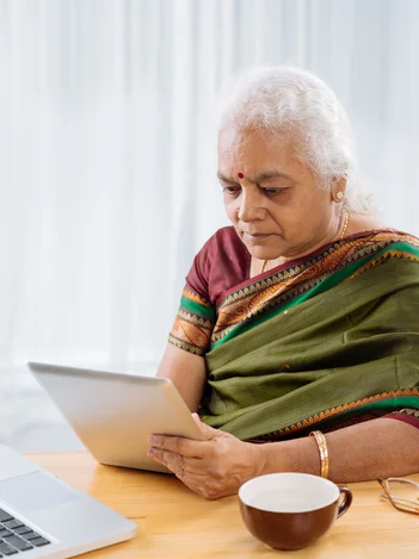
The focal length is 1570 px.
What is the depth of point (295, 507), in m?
1.705
